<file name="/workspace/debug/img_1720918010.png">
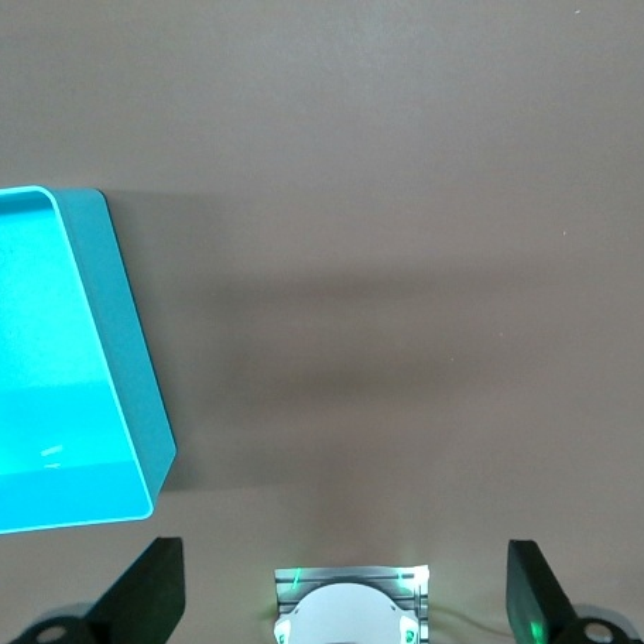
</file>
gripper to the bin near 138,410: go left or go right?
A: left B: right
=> A
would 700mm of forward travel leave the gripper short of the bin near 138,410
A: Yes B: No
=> B
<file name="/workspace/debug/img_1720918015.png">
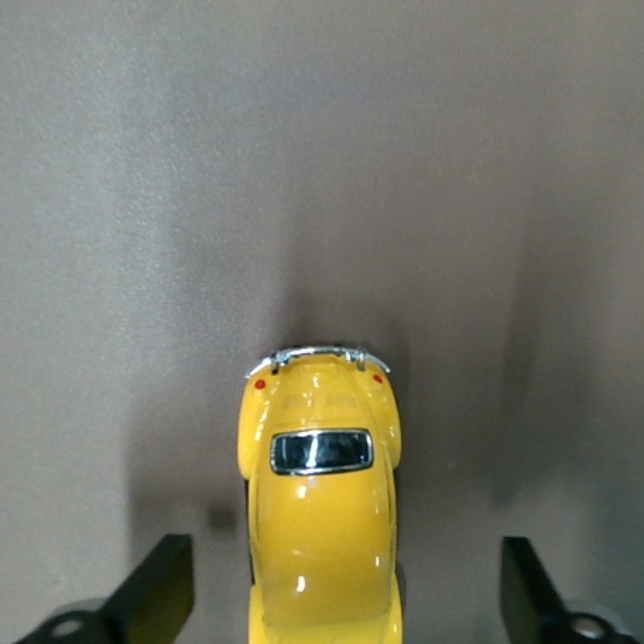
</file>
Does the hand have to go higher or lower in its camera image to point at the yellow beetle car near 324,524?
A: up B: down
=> A
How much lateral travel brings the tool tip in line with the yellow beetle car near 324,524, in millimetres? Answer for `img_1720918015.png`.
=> Left by 4mm
